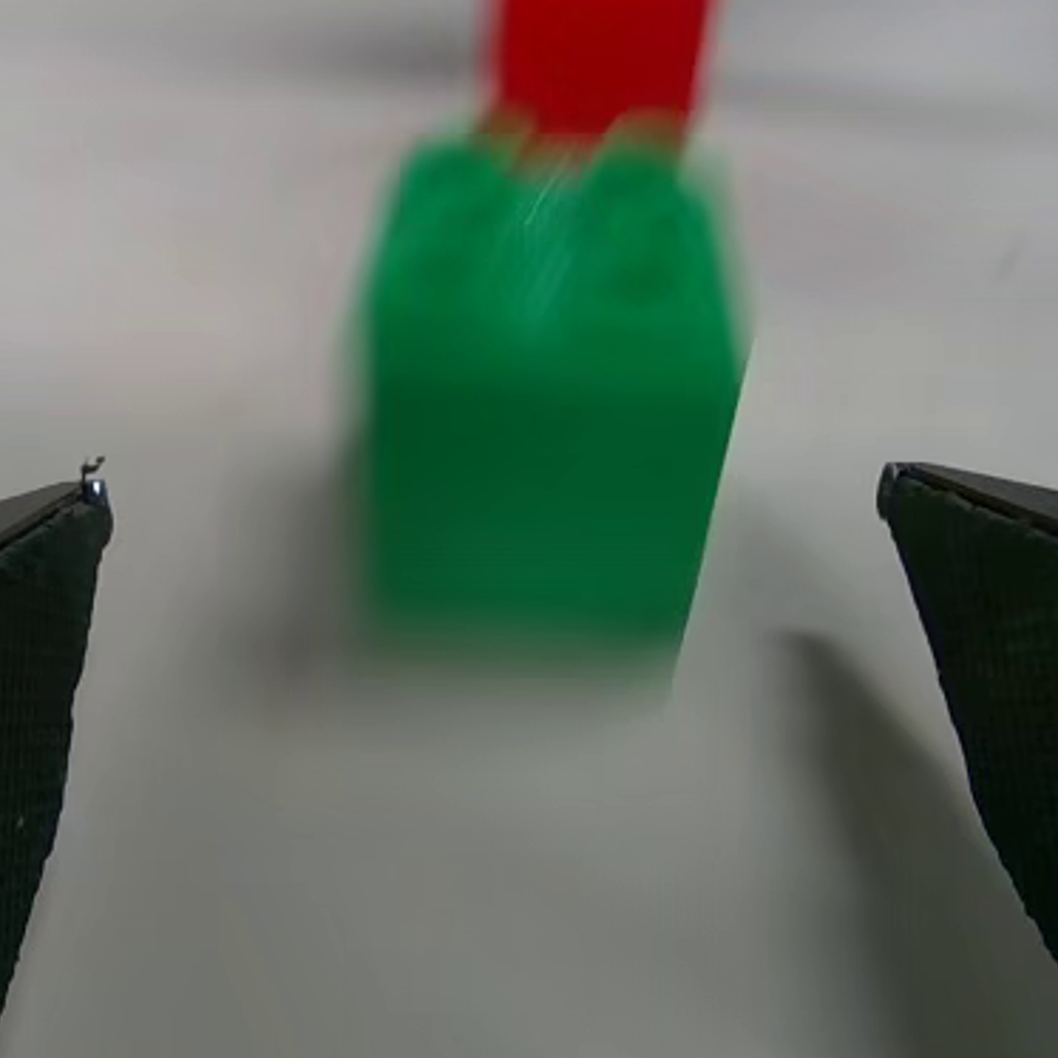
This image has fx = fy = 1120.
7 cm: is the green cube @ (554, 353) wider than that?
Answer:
No.
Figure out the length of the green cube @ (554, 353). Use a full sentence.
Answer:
The estimated length of the green cube @ (554, 353) is 4 cm.
